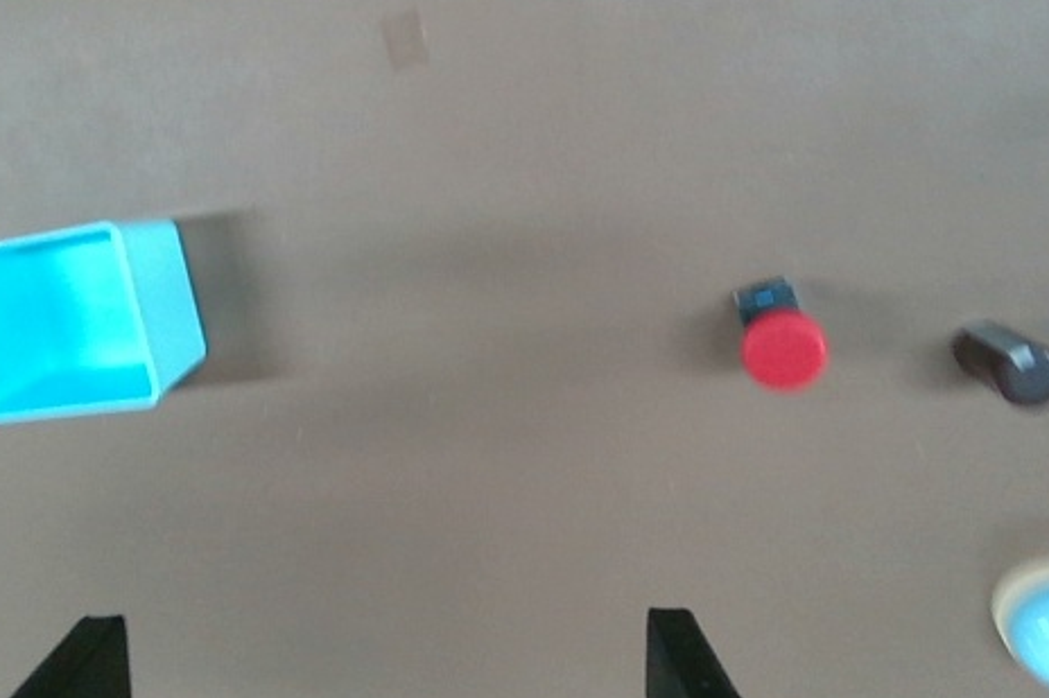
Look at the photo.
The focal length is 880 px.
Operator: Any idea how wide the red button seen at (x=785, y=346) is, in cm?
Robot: 3.7 cm.
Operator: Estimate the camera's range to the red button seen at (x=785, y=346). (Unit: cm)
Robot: 40.3 cm.
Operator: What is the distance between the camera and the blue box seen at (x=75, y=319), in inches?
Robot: 23.4 in.
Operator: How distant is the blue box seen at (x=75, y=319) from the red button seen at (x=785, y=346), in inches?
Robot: 17.8 in.
